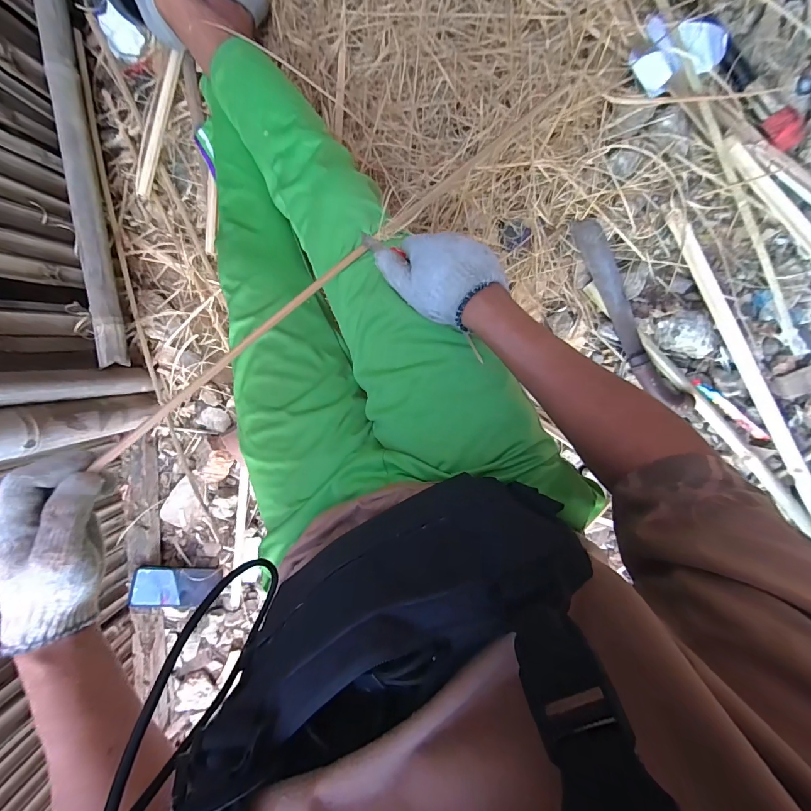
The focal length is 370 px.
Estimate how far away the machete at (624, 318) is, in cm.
67.5
